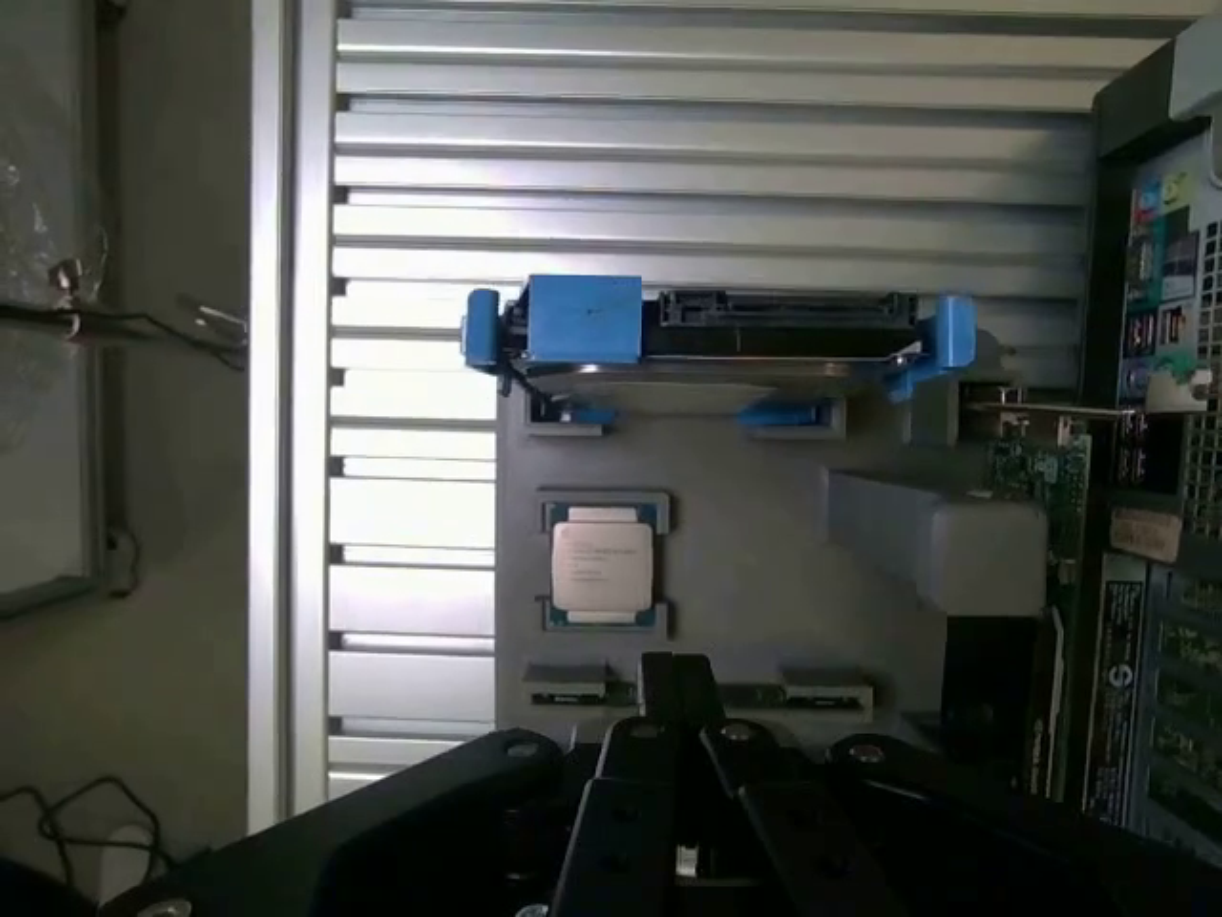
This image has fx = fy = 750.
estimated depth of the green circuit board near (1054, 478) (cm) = 25.7
